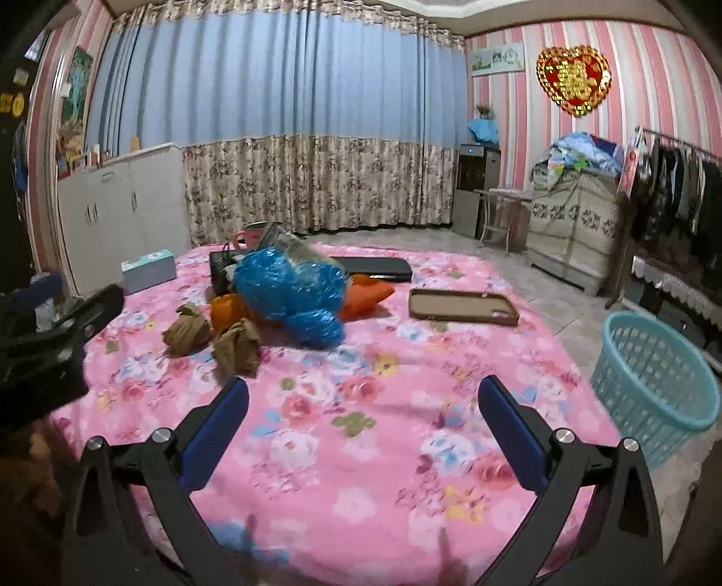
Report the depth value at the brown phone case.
about 35.6cm
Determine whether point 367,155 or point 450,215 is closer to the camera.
point 367,155
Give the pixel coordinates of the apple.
not in the image
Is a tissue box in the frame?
yes
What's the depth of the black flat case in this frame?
about 44.4cm
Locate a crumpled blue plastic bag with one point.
293,293
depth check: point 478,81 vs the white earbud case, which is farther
no white earbud case in view
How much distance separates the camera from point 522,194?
about 217.7cm
